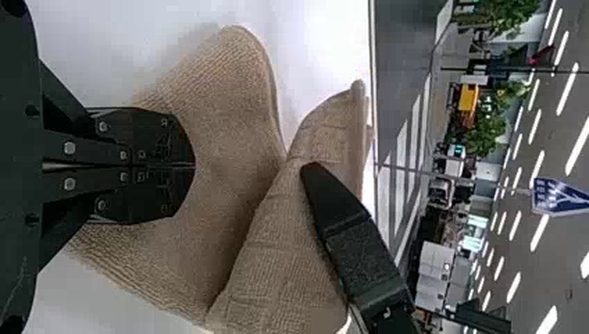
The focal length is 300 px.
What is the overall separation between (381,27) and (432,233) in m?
6.867

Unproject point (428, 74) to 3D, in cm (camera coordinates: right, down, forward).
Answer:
(260.4, -177.5, 582.2)

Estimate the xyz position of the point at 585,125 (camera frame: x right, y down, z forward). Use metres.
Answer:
(5.103, -0.698, 5.231)

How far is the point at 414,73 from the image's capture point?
478.4 centimetres

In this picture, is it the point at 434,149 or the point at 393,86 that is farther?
the point at 434,149

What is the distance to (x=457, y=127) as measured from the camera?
942.1cm

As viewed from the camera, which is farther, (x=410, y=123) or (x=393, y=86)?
(x=410, y=123)

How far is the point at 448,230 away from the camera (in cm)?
844.2

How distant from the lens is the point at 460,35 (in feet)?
25.612

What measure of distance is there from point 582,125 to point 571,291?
299.6 centimetres

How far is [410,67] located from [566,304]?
4171mm

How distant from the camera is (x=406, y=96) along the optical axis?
4.587 metres

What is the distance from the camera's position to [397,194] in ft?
17.290

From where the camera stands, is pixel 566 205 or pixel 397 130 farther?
pixel 397 130

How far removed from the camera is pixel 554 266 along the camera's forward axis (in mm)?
4977

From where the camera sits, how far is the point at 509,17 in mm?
7068

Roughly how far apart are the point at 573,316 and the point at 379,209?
2995 mm

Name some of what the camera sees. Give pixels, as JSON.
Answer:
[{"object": "towel", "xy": [222, 125]}]
